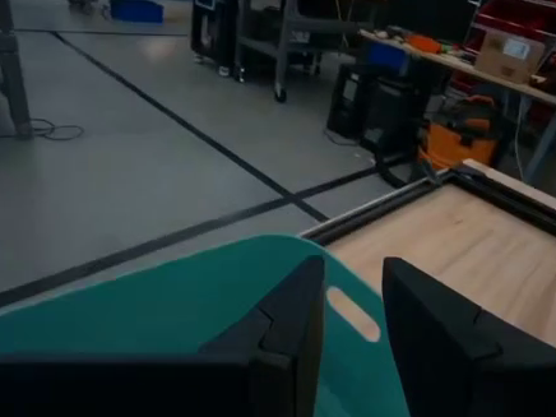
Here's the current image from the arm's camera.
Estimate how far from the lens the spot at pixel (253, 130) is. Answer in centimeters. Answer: About 313.3cm
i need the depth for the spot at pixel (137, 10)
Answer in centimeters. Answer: About 544.8cm
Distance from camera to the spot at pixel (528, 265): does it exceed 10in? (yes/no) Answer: Yes
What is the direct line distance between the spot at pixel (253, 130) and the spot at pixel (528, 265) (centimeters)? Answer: About 268.7cm
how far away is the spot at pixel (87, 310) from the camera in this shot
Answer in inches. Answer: About 11.3in
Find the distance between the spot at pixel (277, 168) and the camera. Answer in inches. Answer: About 104.6in
